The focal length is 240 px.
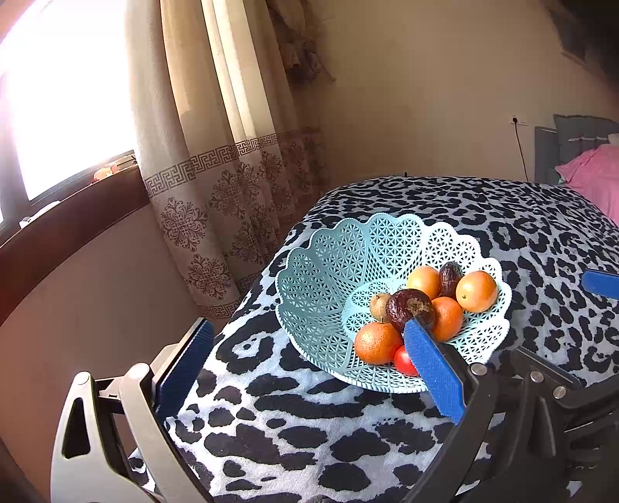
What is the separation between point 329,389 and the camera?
0.163 meters

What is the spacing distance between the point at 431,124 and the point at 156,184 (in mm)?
1647

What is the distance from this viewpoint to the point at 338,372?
146mm

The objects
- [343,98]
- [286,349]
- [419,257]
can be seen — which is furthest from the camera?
[343,98]

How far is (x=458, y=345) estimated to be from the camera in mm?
163

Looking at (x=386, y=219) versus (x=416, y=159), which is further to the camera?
(x=416, y=159)

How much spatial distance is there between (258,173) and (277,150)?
0.208 metres

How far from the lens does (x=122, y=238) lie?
1.488ft

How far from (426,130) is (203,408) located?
5.895 feet

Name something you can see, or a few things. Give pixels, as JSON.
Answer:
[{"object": "small tan-brown fruit", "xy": [380, 308]}]

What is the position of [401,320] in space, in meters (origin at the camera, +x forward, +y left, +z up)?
(0.166, -0.072, -0.051)

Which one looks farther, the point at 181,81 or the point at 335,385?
the point at 181,81

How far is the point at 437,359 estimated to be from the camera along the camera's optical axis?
0.249 ft

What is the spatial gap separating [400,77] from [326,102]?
1.883 feet

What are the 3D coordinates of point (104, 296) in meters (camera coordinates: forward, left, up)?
(0.398, 0.470, -0.099)

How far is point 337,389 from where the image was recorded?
16.3 centimetres

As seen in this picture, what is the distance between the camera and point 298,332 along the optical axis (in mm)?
184

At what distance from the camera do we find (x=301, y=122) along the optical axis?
1.447 metres
